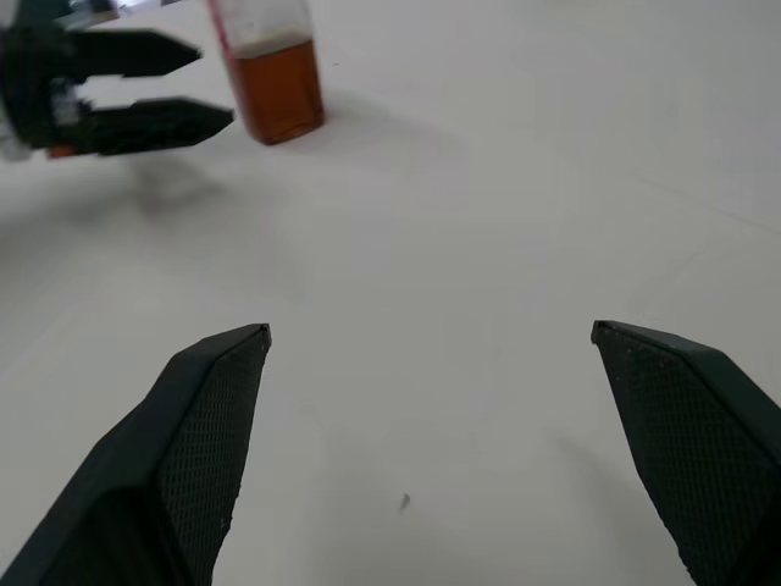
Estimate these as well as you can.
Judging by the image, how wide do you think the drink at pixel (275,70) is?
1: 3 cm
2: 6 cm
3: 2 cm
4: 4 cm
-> 2
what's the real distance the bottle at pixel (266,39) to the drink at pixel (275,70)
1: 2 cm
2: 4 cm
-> 1
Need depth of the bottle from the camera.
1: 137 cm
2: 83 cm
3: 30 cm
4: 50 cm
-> 3
